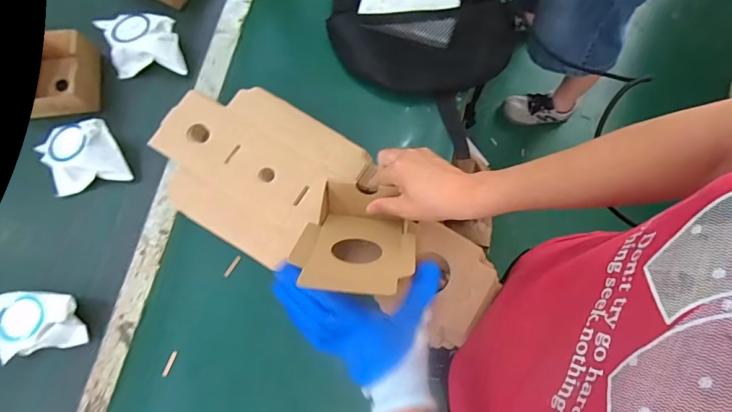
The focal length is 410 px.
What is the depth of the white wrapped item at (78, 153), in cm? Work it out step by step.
Edges: (40, 161), (117, 142)
Actual size: about 10.9 cm
Apparent size = sqrt((117 - 40)^2 + (161 - 142)^2) = 79 px
Depth = focal length * actual size / apparent size = 410 * 10.9 / 79 = 56.6 cm
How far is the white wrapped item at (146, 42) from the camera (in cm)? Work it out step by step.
Edges: (93, 24), (175, 24)
Actual size: about 12.1 cm
Apparent size = 175 - 93 = 82 px
Depth = focal length * actual size / apparent size = 410 * 12.1 / 82 = 60.5 cm
